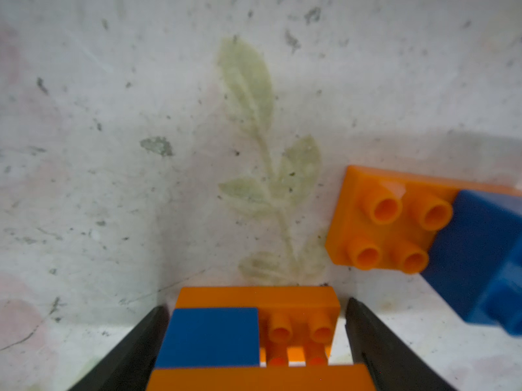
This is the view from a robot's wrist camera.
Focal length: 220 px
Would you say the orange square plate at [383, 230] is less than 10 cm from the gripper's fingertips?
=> yes
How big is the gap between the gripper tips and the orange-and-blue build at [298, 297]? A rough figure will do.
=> 2 cm
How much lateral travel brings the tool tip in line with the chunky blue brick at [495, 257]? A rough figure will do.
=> 6 cm right
